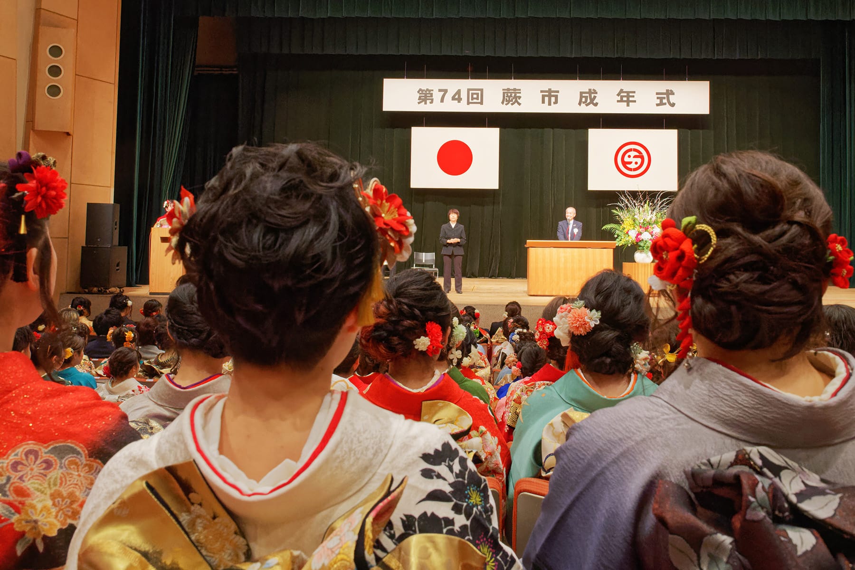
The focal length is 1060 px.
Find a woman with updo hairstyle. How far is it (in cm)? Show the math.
Position in the image: (593, 372)
Opposite edges: (510, 488), (637, 285)
Size in the image = √((637 - 510)² + (488 - 285)²) = 239 px
True size ≈ 60.1 cm
Distance = focal length · true size / size in the image = 1060 · 60.1 / 239 = 266.6 cm
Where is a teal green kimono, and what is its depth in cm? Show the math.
Position in the image: (552, 408)
Opposite edges: (508, 474), (638, 375)
Size in the image = √((638 - 508)² + (474 - 375)²) = 163 px
True size ≈ 40.9 cm
Distance = focal length · true size / size in the image = 1060 · 40.9 / 163 = 266.0 cm
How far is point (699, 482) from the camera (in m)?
2.07
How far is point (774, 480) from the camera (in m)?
2.05
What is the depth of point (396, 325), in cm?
268.6
